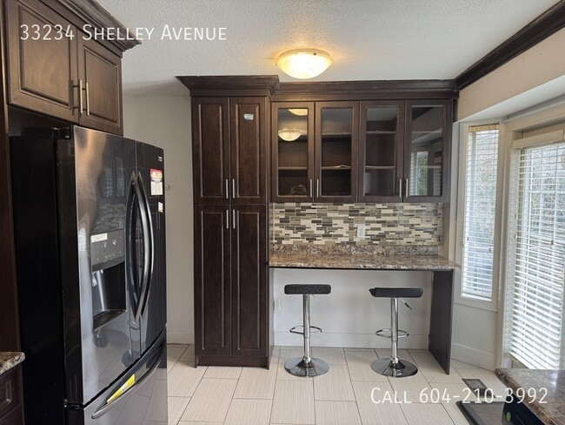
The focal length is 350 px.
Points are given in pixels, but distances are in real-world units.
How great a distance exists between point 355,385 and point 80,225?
230 cm

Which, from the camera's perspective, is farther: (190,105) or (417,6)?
(190,105)

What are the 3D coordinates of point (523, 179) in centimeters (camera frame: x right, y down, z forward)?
(180, -24, 262)

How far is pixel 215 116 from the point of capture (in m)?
2.81

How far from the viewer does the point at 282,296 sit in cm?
336

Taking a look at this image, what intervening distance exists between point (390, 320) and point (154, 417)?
2.17 meters

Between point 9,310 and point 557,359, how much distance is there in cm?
300

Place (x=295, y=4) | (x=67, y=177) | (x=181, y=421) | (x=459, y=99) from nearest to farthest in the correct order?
(x=67, y=177)
(x=295, y=4)
(x=181, y=421)
(x=459, y=99)

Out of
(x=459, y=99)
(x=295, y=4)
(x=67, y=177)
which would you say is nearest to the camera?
(x=67, y=177)

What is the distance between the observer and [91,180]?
1.35m

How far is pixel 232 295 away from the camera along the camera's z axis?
9.52 ft

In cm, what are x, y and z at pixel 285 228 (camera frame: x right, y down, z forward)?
(3, 15, 332)

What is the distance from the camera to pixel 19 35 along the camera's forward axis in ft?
4.32

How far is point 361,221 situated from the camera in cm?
328

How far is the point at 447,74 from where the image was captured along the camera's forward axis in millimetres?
2680

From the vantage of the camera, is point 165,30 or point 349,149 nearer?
point 165,30

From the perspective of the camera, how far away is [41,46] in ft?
4.67

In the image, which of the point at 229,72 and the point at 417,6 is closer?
the point at 417,6

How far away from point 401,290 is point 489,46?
1.79 metres

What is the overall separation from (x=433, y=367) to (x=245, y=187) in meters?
2.18

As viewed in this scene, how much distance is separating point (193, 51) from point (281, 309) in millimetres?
2330

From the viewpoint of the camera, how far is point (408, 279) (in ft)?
10.8

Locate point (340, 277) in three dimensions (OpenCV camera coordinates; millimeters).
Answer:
(546, 611, 3316)
